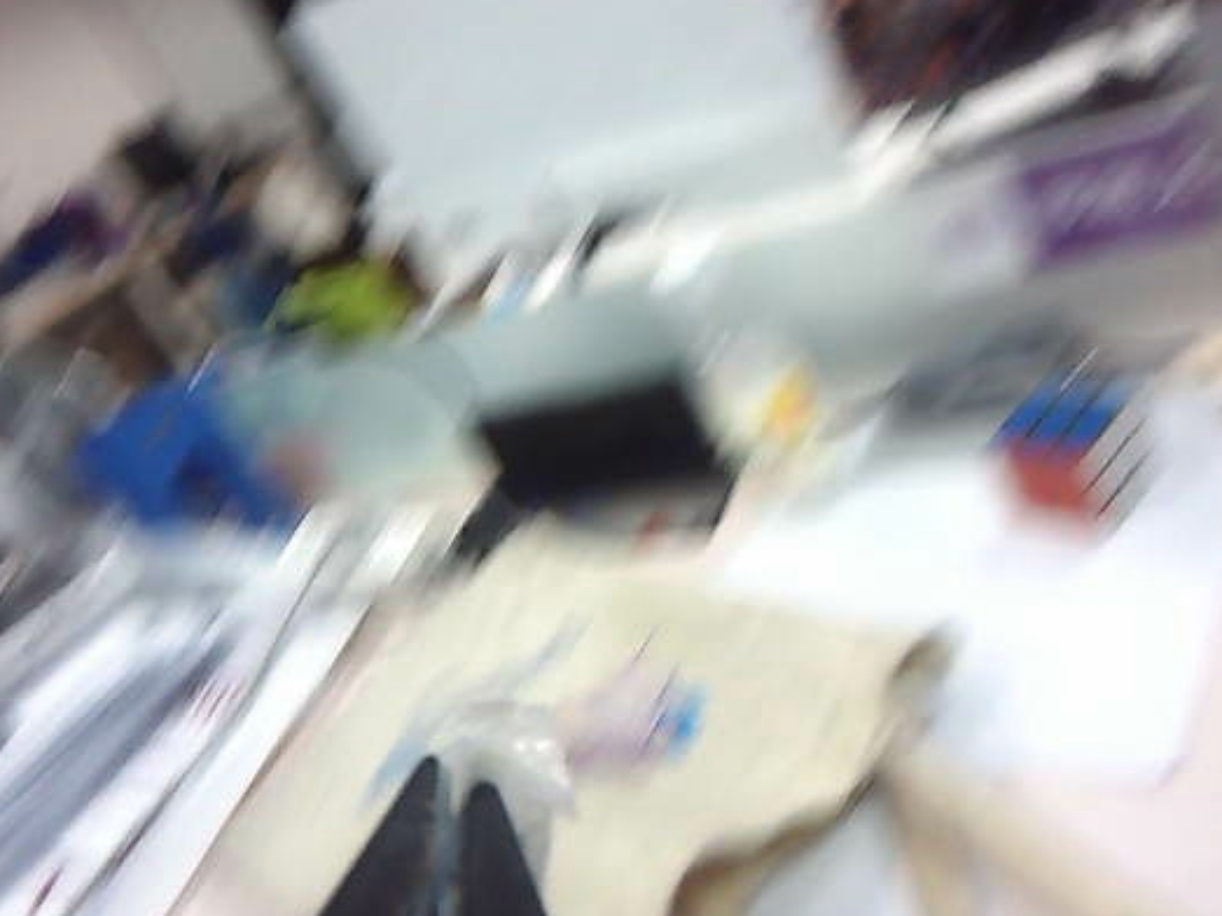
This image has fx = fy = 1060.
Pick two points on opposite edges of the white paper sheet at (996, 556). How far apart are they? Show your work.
Real span ≈ 25.5 cm
Endpoints: (822, 505), (1219, 621)
Apparent span = √((1219 - 822)² + (621 - 505)²) = 414 px
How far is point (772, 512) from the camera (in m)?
0.76
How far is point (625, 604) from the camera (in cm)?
70.7
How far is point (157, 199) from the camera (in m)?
4.35
